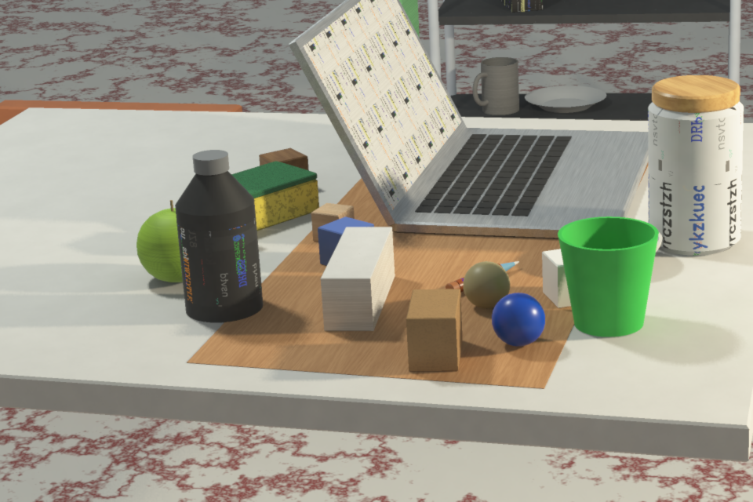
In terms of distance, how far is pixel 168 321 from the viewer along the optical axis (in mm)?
1454

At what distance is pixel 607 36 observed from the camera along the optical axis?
5.11 meters

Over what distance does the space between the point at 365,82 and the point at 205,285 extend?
1.167 ft

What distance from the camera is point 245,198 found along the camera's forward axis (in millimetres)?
1428

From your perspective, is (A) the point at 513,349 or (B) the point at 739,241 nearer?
(A) the point at 513,349

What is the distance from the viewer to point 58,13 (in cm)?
586.7

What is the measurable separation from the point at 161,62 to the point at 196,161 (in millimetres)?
3758

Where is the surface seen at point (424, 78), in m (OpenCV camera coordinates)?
(0.053, -0.189, 1.855)

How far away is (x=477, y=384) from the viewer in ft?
4.26

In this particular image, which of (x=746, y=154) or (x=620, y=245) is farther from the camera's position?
(x=746, y=154)

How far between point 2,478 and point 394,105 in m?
1.16

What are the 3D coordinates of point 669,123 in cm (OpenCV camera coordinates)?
(25.8, -11.2, 149.4)

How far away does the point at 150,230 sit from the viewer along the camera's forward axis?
4.959ft

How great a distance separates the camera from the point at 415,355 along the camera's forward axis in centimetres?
132.1

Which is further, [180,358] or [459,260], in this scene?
[459,260]

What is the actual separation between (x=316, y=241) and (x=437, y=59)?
188.1cm

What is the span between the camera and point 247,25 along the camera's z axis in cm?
552.4

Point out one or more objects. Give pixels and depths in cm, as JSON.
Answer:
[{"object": "bottle", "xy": [218, 243], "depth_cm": 141.9}, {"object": "block", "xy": [358, 279], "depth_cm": 139.2}]
